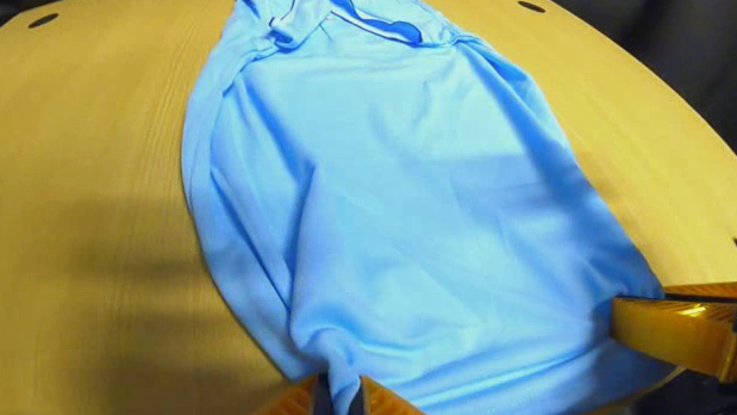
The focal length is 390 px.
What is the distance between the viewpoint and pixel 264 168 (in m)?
0.208

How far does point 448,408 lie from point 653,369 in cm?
12.4

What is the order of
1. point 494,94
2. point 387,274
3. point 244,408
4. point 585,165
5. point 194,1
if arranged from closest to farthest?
point 244,408 → point 387,274 → point 585,165 → point 494,94 → point 194,1

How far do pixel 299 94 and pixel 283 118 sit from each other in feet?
0.121

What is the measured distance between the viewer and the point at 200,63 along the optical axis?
0.284 meters

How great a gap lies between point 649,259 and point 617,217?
41 mm

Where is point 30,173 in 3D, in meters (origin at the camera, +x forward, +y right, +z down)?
(0.185, -0.229, -0.028)

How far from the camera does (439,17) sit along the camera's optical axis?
15.15 inches

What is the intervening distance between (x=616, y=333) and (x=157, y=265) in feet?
0.775

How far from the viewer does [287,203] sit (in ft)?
0.633

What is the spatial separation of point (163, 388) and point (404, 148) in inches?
7.75

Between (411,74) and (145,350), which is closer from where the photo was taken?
(145,350)

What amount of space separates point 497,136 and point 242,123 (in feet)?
0.566

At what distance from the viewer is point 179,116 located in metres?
0.234

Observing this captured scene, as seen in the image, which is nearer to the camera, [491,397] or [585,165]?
[491,397]

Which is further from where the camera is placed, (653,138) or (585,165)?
(653,138)

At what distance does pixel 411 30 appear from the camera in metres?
0.334

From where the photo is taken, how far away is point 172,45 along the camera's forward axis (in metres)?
0.304

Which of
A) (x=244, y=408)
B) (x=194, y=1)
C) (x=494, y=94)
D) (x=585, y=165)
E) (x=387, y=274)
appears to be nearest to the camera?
(x=244, y=408)

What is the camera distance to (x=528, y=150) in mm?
251

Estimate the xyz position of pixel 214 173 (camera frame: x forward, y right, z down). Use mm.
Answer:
(199, -84, -21)

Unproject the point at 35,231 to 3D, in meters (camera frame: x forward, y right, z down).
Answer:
(0.159, -0.192, 0.015)

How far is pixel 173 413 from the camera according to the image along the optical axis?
0.389 ft
